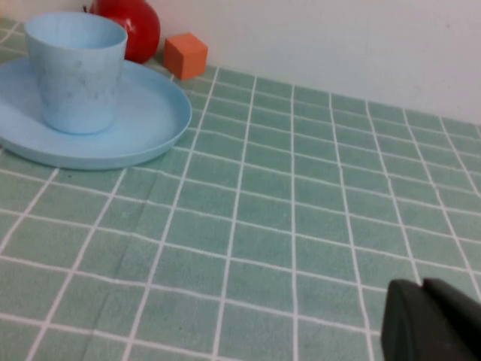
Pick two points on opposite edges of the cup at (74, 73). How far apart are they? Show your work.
Real size ≈ 6.5 cm
Endpoints: (37, 73), (121, 73)
Size in pixels = 121 − 37 = 84 px
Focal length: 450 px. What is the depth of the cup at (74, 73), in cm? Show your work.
Distance from the camera = focal length × real size ÷ size in pixels = 450 × 6.5 ÷ 84 = 34.8 cm
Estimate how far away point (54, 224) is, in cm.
32.3
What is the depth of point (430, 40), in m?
0.553
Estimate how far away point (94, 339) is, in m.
0.265
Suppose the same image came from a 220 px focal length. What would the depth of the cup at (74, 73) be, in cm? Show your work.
Distance from the camera = focal length × real size ÷ size in pixels = 220 × 6.5 ÷ 84 = 17.0 cm
